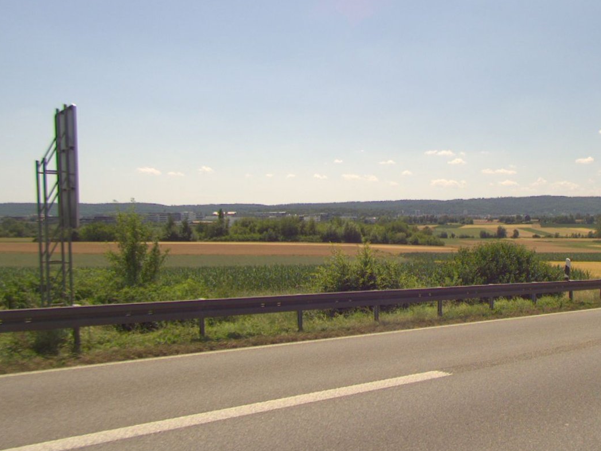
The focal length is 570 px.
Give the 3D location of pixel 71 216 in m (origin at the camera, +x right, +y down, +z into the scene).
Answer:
(-3.86, -0.13, 10.49)

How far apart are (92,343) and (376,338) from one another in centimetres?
460

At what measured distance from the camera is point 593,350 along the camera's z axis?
27.4 feet

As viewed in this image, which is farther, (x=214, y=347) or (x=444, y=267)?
(x=444, y=267)

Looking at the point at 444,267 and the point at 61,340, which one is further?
the point at 444,267

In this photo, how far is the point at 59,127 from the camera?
10.8 meters

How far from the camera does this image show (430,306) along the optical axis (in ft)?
49.8

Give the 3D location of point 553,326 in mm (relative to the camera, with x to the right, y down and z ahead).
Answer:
(5273, 2019, 11169)

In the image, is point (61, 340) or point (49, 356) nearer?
point (49, 356)

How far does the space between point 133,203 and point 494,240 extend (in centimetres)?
1307

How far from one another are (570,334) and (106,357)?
7.99 meters

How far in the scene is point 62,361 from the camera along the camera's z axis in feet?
27.3

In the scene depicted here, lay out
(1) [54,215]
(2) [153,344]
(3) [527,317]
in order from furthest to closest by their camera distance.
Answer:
(3) [527,317]
(1) [54,215]
(2) [153,344]

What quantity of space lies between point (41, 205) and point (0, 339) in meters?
2.53

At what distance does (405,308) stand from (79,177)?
861 cm

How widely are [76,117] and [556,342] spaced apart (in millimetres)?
8816

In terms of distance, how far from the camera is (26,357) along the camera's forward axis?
837 cm

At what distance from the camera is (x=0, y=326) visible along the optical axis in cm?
831

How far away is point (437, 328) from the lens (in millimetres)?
11273

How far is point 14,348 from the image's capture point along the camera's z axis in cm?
870

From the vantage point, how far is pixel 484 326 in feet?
37.4

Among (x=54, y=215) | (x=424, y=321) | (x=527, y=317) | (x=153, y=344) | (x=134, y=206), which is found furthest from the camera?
(x=134, y=206)

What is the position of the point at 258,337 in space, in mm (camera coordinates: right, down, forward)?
(-694, 1866, 9946)
